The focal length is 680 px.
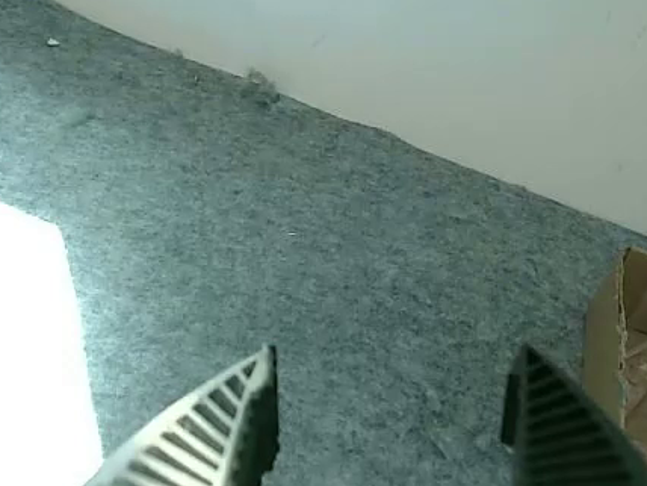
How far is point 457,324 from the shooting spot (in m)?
0.435

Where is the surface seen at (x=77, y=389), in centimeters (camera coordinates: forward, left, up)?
(34.9, 12.4, -7.4)

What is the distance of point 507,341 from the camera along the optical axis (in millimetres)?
434

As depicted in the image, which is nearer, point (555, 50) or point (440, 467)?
point (440, 467)

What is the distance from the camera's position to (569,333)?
0.449 metres

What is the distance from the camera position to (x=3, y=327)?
36.7 cm

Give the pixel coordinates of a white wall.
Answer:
(475, 24)

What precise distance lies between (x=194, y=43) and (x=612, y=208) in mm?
389

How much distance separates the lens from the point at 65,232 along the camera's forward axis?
428 millimetres

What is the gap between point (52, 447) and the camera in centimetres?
32.3

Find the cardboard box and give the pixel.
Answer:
(608,327)

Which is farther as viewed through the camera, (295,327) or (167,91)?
(167,91)

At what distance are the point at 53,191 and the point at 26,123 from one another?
0.081m

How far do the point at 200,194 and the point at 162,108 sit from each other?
0.345ft

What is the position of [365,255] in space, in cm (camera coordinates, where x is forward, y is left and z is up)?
(46.6, -2.9, -0.8)

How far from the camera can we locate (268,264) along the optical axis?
44.2cm

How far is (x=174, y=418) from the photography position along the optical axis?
0.100 m

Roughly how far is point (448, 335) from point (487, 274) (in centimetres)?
6.9

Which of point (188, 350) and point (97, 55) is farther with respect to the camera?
point (97, 55)
